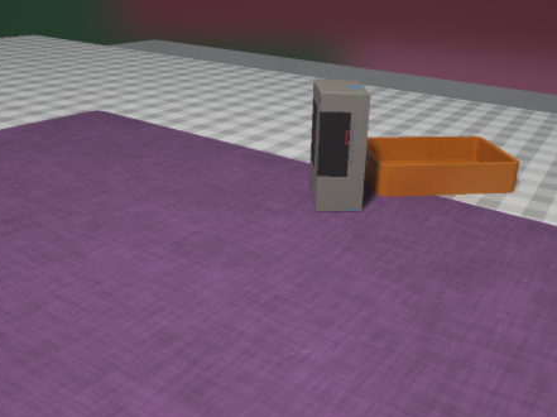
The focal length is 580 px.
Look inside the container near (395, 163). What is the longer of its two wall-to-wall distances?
0.11 m
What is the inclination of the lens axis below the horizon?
23°
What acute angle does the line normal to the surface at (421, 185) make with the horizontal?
0°
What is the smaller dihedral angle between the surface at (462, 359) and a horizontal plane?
0°
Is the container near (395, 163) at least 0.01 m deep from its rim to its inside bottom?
yes
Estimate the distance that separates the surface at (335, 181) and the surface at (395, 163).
0.12 m
